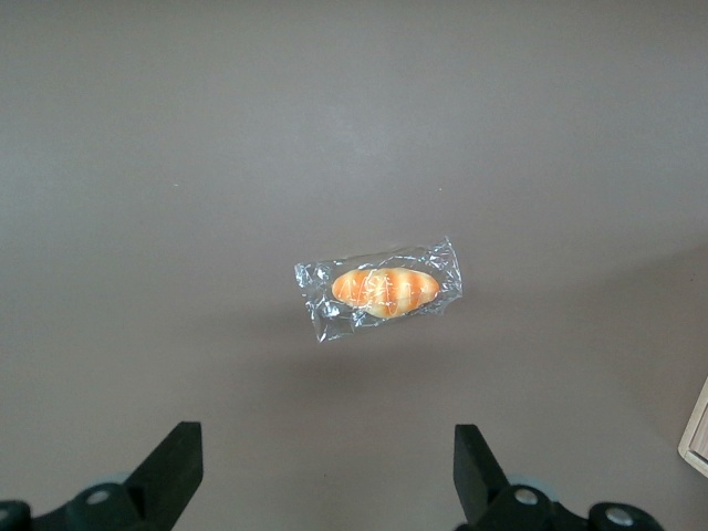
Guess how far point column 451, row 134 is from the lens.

about 52.9 centimetres

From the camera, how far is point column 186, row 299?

about 55.8 centimetres

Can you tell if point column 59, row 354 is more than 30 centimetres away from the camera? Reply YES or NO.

YES

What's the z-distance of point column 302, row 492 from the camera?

about 59.7 centimetres

